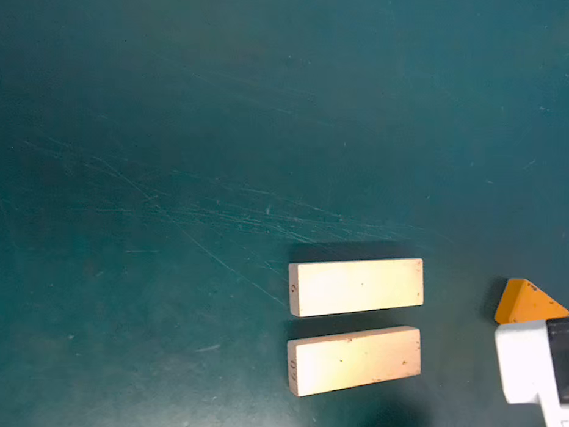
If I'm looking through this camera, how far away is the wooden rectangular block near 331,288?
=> 8.2 inches
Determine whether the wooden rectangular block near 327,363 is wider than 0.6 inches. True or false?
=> true
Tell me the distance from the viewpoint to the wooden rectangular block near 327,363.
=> 8.2 inches
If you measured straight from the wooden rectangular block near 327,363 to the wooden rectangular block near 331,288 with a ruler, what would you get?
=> 1.4 inches
